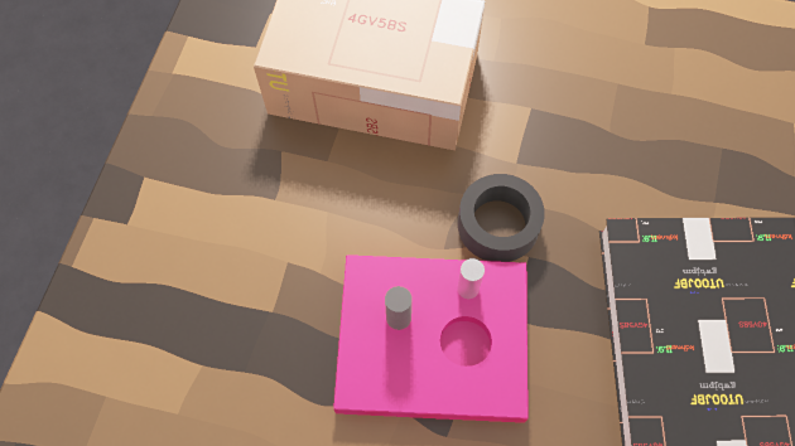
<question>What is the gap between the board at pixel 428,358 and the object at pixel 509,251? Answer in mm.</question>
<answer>4 millimetres</answer>
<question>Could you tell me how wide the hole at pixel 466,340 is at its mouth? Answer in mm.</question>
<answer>28 millimetres</answer>
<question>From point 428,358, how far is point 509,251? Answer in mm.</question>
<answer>76 millimetres</answer>
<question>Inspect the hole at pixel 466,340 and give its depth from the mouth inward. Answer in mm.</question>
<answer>9 millimetres</answer>
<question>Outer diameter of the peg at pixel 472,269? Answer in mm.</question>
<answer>12 millimetres</answer>
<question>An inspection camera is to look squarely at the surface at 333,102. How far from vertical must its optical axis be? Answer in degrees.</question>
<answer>90 degrees</answer>
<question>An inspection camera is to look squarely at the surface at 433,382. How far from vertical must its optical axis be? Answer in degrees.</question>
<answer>0 degrees</answer>
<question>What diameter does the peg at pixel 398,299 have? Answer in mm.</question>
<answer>14 millimetres</answer>
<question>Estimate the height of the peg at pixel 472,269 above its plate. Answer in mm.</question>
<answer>29 millimetres</answer>
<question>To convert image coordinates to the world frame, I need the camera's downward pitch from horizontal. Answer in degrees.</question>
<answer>65 degrees</answer>
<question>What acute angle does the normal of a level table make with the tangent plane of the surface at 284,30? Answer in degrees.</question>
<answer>90 degrees</answer>
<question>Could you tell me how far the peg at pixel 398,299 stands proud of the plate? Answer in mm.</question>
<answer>31 millimetres</answer>
